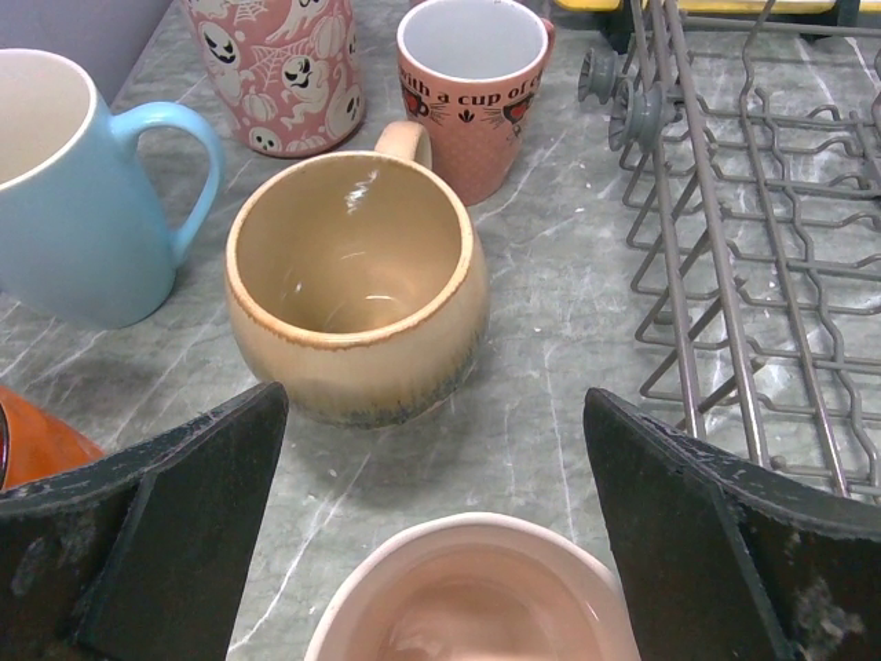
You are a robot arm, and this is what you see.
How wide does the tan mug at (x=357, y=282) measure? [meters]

0.088 meters

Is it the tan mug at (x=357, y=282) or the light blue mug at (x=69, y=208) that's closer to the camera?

the light blue mug

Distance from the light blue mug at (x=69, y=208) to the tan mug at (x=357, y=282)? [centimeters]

11.6 centimeters

